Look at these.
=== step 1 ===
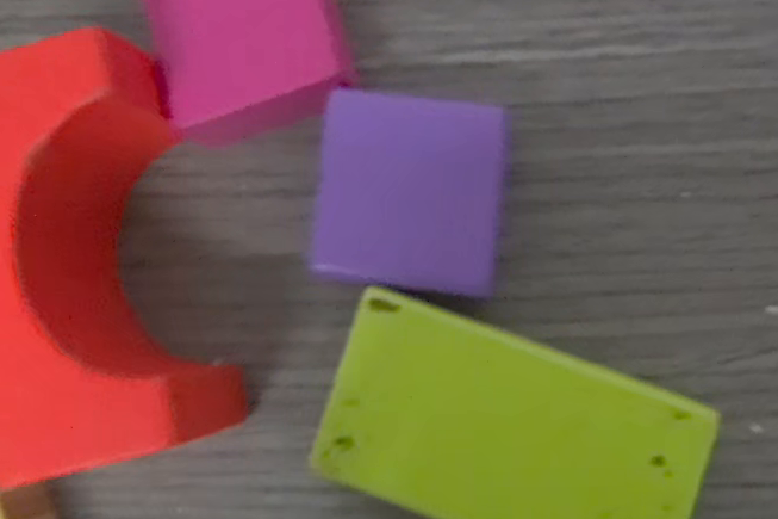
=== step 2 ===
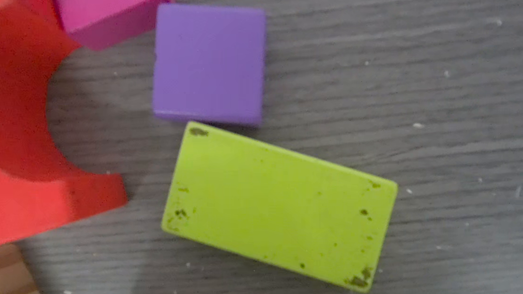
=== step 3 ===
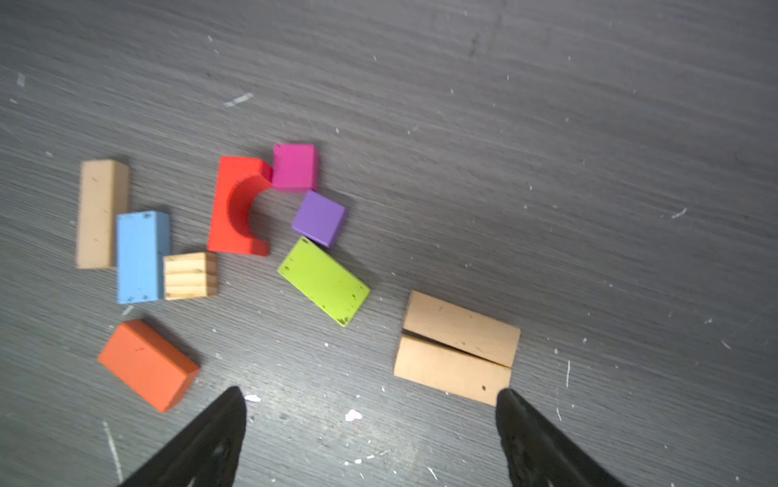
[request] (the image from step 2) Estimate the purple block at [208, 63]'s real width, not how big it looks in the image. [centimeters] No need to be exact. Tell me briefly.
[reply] The width across the purple block at [208, 63] works out to 3cm.
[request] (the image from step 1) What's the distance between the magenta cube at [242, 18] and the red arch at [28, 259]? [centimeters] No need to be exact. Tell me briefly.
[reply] The magenta cube at [242, 18] and the red arch at [28, 259] are 5cm apart.
